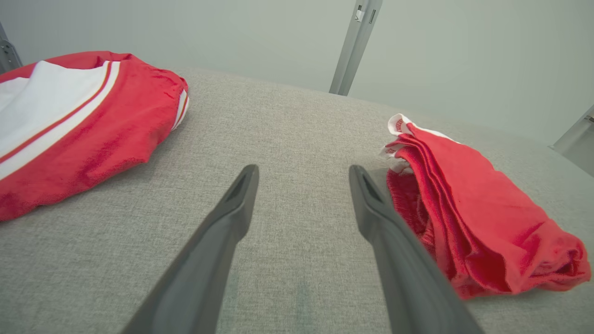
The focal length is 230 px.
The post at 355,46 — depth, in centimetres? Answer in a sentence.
The camera is separated from the post at 355,46 by 66.4 cm.

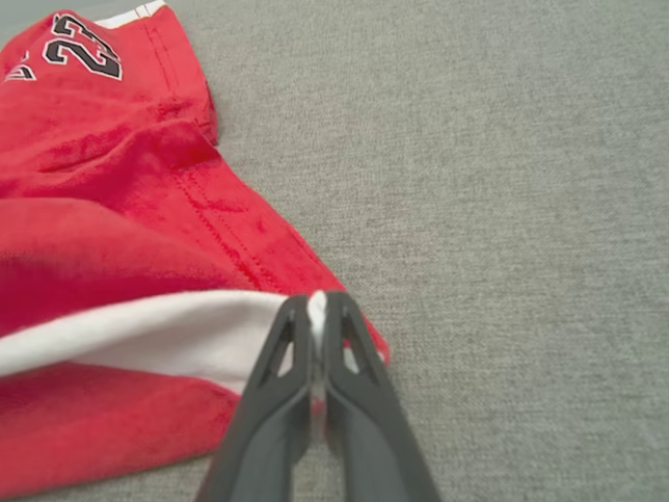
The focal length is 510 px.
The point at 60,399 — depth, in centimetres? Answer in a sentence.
The camera is separated from the point at 60,399 by 12.7 cm.

